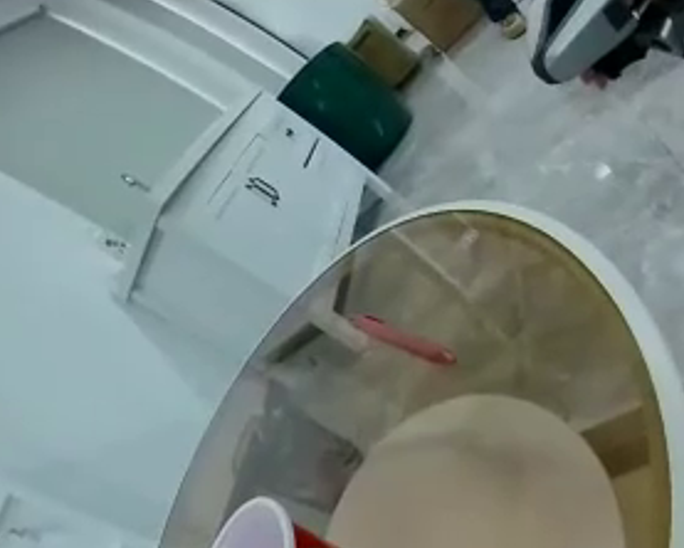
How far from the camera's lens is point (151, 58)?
2.312 metres

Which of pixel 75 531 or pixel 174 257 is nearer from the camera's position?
pixel 75 531

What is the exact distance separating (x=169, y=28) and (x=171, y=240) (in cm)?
270.7

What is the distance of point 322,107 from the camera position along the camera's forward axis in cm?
194.1

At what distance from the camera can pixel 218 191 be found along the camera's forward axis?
1.142 meters

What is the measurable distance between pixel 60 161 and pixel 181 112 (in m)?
0.913

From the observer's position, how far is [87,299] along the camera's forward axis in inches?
44.98

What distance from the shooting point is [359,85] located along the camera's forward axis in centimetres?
197.0

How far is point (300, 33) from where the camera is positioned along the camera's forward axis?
3.703m

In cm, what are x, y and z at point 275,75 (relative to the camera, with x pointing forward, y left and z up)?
(322.5, 52.4, 177.2)

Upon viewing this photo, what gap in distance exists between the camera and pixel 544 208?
3.005 ft

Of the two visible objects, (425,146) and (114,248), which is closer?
(114,248)

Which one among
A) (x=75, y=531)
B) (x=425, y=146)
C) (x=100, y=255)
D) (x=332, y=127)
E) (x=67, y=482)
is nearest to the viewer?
(x=75, y=531)

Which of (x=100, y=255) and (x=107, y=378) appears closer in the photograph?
(x=107, y=378)

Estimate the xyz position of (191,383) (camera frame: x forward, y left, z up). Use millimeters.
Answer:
(1231, 542, -387)

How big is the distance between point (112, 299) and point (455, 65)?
2220 mm

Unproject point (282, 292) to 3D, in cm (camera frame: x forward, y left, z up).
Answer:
(110.3, 17.3, -5.2)

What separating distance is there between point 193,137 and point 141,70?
69.2cm

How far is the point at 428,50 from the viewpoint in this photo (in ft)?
9.751

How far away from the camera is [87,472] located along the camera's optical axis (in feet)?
2.800

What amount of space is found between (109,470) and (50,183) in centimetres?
126.2

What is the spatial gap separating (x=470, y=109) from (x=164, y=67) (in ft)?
6.571

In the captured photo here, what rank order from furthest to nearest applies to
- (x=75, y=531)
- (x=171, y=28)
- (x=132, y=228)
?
(x=171, y=28), (x=132, y=228), (x=75, y=531)
